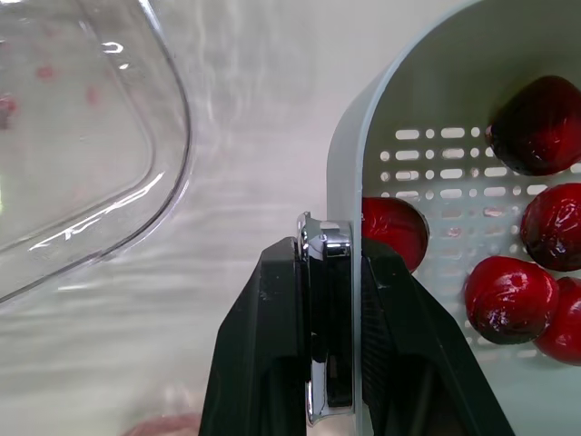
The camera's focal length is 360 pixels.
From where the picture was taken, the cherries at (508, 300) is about 0.126 m away.
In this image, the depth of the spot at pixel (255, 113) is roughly 0.175 m.
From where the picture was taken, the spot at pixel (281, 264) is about 0.074 m away.
